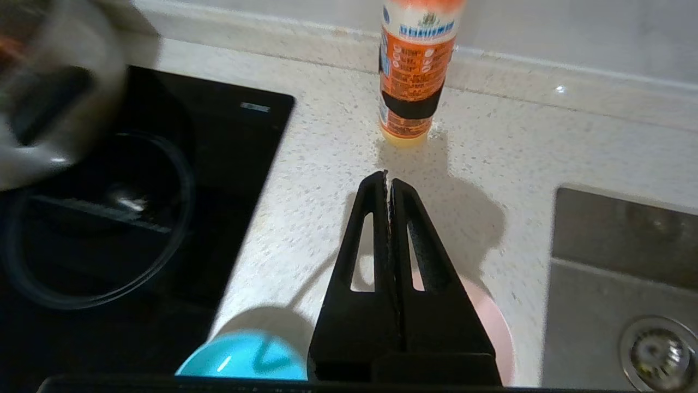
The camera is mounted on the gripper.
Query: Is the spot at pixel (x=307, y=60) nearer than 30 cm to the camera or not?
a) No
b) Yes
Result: a)
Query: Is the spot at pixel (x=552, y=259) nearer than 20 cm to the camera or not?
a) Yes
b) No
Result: b)
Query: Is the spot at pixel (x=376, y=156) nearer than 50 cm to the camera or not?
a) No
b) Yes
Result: b)
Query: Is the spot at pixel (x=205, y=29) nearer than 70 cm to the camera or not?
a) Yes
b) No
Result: a)
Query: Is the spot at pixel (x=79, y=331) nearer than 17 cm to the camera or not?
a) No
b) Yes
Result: a)
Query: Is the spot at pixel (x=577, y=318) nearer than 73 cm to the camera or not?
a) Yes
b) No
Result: a)
